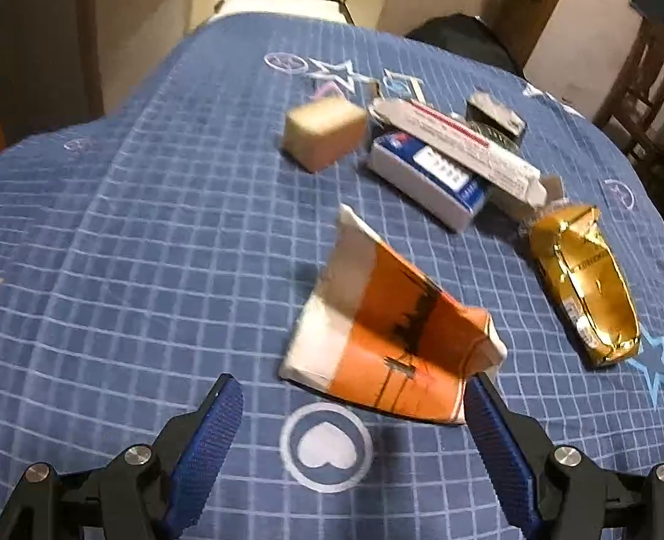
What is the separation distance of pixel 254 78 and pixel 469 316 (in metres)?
0.254

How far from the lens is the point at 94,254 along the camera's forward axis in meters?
0.158

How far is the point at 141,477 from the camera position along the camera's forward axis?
64 mm

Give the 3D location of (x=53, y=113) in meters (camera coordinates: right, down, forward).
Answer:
(-0.630, -0.352, 0.629)

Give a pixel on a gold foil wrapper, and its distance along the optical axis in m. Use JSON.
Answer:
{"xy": [587, 285], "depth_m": 0.187}

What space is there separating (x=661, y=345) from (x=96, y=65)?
3.145 ft

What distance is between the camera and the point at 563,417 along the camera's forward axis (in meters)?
0.154

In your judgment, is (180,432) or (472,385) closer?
(180,432)

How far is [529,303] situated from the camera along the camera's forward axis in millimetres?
194

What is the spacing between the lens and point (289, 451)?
128 millimetres

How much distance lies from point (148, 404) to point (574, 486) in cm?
13.8

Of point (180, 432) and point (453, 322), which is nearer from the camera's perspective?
point (180, 432)

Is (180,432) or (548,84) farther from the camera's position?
(548,84)

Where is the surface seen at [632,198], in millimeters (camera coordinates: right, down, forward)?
(338, -85, 325)

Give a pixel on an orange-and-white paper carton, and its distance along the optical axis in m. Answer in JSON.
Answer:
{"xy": [392, 334], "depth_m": 0.156}

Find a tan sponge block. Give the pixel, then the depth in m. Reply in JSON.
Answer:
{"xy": [324, 133], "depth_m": 0.208}

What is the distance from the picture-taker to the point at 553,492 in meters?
0.061

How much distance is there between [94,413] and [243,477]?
0.206 ft

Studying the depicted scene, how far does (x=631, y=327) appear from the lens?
0.167 meters

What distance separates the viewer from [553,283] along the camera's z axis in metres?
0.198
